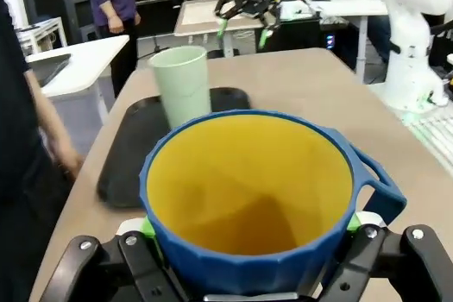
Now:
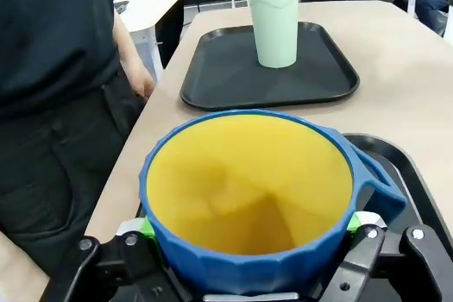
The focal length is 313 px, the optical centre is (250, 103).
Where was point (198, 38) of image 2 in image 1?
[123, 111]
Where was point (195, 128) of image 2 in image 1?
moved
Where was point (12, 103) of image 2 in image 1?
out of view
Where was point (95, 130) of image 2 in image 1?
[23, 229]
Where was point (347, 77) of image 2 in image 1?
hidden
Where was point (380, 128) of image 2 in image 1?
hidden
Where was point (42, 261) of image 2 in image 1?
out of view
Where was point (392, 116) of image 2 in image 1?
hidden
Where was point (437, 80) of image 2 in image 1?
hidden
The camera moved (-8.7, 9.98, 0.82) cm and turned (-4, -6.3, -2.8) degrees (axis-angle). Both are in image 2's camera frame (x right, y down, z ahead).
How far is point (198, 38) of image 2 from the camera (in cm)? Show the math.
Match in image 1: (123, 111)
Lens distortion: too large to triangulate
Depth ≈ 69.7 cm
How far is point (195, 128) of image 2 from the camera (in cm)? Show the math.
Match in image 1: it moved, so can't triangulate
Depth ≈ 13.0 cm
